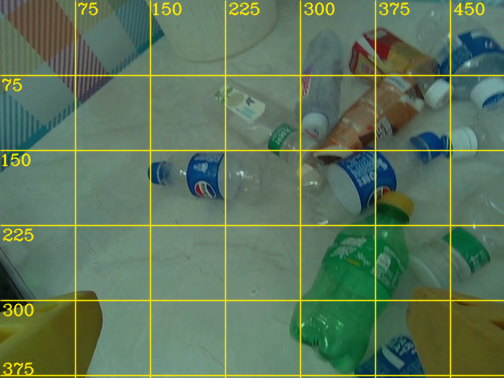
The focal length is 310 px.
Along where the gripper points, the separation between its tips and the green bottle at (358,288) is 4.4 inches.
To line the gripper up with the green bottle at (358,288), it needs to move 3.2 inches to the right.
